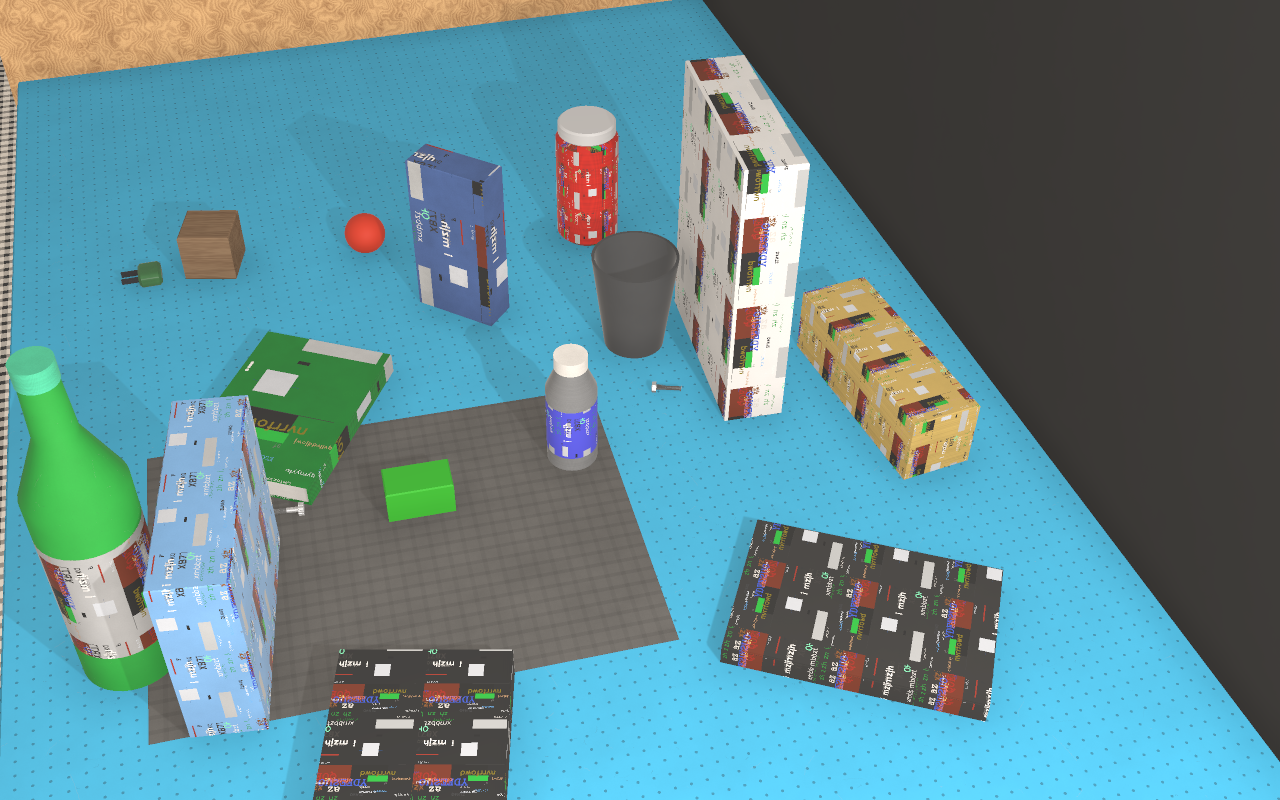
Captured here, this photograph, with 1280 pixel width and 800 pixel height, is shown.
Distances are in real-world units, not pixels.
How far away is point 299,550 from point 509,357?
0.30m

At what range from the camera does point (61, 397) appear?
0.93 meters

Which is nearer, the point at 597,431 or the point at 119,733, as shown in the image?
the point at 119,733

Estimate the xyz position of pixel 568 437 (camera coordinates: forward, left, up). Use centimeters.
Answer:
(124.5, 6.3, -3.3)

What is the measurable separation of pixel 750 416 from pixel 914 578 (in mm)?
248

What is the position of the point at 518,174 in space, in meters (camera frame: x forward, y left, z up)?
(1.638, 0.142, 0.263)

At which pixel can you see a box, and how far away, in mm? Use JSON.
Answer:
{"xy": [458, 233], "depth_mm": 1366}

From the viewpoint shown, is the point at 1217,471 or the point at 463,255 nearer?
the point at 1217,471

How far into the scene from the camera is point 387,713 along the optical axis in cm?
103.5

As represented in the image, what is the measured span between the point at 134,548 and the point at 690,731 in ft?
1.41

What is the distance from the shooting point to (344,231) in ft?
5.07

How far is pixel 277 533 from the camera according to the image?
3.904ft

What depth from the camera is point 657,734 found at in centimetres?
106.3

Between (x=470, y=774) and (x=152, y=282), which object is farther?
(x=152, y=282)

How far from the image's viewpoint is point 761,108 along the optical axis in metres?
1.22

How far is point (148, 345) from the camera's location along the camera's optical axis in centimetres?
139.4

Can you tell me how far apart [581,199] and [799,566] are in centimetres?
51.3

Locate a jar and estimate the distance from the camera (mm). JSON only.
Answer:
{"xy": [587, 175], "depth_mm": 1467}

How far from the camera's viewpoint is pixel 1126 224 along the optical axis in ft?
3.65
